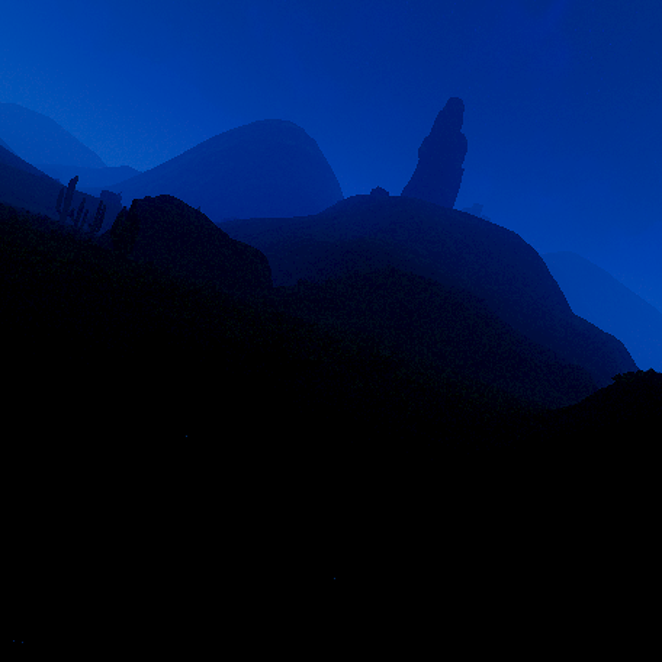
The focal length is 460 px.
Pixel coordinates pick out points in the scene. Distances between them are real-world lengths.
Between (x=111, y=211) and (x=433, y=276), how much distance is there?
158ft

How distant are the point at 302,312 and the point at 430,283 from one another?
16934 millimetres

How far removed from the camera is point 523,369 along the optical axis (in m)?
35.5

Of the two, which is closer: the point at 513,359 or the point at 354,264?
the point at 513,359

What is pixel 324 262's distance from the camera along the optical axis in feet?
167

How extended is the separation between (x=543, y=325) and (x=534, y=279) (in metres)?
13.9

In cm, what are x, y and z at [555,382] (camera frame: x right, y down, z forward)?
(1852, 424, 3766)

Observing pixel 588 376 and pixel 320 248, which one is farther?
pixel 320 248

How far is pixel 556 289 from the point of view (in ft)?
238

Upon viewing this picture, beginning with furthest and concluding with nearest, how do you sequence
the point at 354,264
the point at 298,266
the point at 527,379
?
1. the point at 298,266
2. the point at 354,264
3. the point at 527,379

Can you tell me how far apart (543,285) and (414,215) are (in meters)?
23.1

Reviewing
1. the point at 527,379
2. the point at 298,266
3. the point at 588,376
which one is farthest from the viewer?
the point at 298,266

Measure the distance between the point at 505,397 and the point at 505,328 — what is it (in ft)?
75.3

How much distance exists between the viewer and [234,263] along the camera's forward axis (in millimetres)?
31967

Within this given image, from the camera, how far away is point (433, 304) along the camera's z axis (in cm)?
3777

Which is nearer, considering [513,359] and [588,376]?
[513,359]

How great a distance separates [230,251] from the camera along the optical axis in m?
32.0

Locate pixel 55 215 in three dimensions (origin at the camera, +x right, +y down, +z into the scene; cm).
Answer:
(-3651, -1535, 6318)

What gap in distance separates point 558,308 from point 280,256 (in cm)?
4107

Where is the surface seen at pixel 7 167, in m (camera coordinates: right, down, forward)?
(-42.71, -21.64, 63.22)

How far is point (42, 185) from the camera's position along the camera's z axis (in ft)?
214

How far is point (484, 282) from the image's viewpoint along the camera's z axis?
61.0 m

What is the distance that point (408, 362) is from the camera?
920 inches
